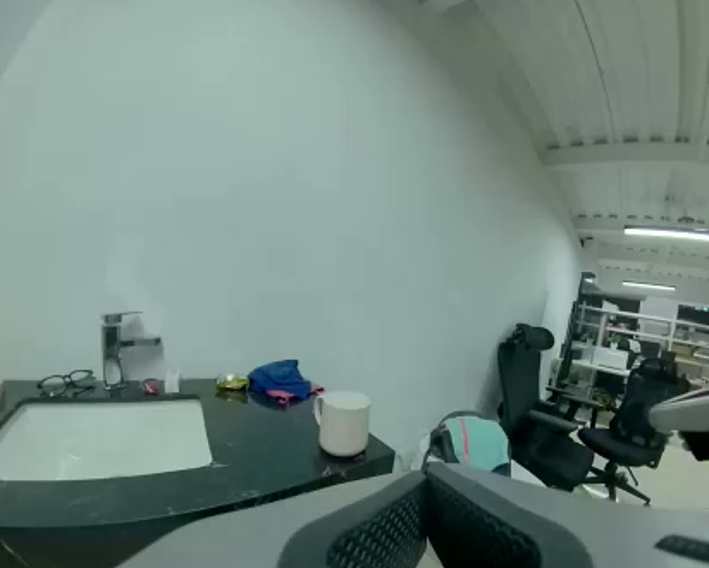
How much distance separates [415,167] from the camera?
109.1 cm

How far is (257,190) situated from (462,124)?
1147 mm

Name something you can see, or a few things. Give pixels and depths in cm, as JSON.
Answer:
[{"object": "cup", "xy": [343, 424], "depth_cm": 36.0}]

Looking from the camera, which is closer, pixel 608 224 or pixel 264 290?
pixel 264 290

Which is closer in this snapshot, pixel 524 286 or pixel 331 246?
pixel 331 246

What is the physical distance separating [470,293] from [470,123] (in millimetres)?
989

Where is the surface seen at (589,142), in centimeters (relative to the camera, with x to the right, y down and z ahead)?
(193.5, -142.1, 165.6)

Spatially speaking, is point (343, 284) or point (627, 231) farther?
point (627, 231)

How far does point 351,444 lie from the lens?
35.5 cm

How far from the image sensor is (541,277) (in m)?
2.07

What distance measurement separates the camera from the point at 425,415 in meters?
1.17

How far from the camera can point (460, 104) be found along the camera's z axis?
126.3 centimetres

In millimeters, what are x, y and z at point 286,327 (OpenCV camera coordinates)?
(-208, 127, 794)

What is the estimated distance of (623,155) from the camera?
141.9 cm

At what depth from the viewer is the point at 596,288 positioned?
6.787 feet

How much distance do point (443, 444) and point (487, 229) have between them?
1248 millimetres

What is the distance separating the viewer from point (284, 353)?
787 mm

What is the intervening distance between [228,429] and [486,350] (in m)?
1.54
